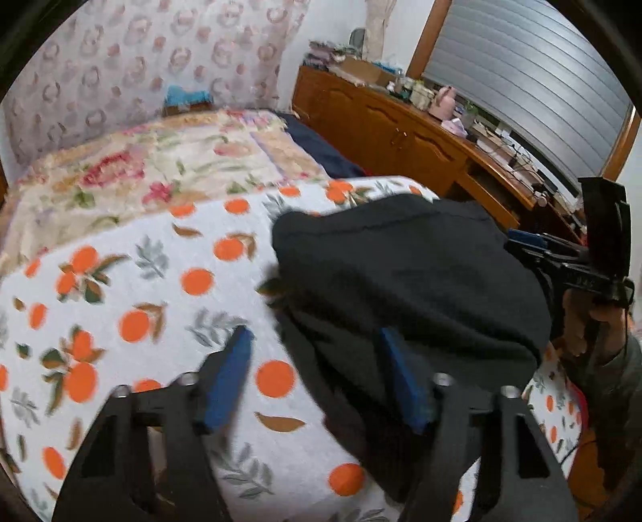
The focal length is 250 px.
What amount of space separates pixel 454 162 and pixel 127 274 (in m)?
1.225

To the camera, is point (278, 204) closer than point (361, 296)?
No

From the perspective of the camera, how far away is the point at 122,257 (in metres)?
0.130

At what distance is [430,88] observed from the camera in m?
1.190

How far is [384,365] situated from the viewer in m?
0.100

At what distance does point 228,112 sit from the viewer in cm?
93.0

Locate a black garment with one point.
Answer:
(401, 273)

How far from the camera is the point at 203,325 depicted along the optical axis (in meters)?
0.124

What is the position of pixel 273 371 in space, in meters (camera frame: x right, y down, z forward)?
(-0.022, 0.052, 0.121)

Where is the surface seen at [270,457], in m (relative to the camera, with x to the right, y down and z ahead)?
(-0.021, 0.088, 0.092)

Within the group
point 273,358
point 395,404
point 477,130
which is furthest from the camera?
point 477,130

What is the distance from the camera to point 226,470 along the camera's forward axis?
0.269ft

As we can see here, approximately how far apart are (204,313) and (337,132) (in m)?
1.631

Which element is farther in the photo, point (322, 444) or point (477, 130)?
point (477, 130)

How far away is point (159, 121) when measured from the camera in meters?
0.783

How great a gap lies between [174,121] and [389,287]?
3.675ft

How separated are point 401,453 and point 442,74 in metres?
1.865

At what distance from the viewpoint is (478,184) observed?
0.904 meters
